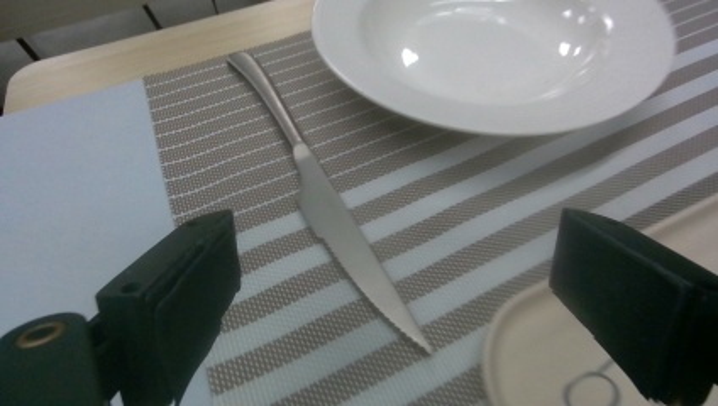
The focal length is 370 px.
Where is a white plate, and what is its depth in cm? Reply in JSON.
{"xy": [485, 66], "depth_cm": 23.9}
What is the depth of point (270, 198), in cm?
19.4
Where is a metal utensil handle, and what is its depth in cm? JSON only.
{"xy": [241, 60], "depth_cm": 25.3}
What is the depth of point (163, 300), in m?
0.062
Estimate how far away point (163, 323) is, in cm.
6.1
